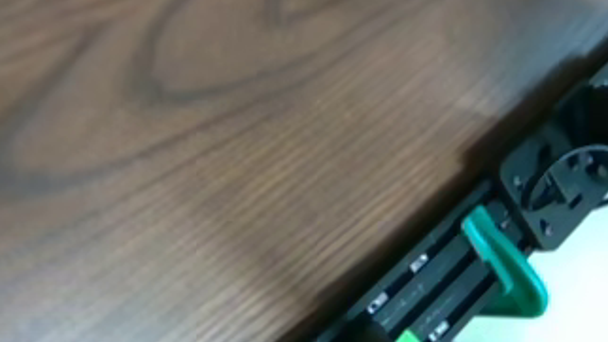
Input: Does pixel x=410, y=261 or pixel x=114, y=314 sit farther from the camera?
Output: I'd go with pixel x=410, y=261.
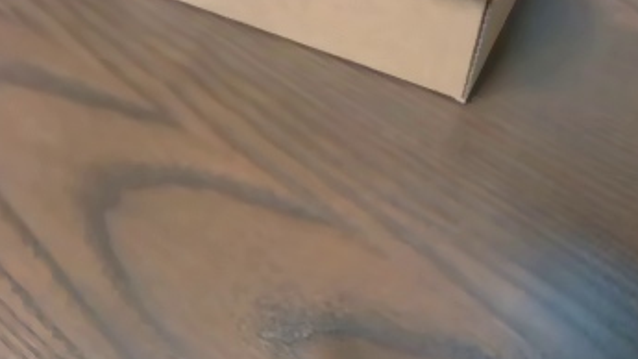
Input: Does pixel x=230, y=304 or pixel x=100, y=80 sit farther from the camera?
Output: I'd go with pixel x=100, y=80.
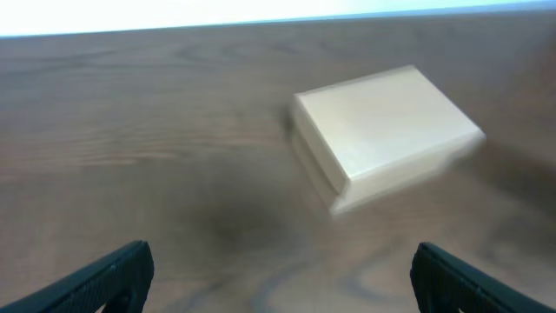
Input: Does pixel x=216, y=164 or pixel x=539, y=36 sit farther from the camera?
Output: I'd go with pixel x=539, y=36.
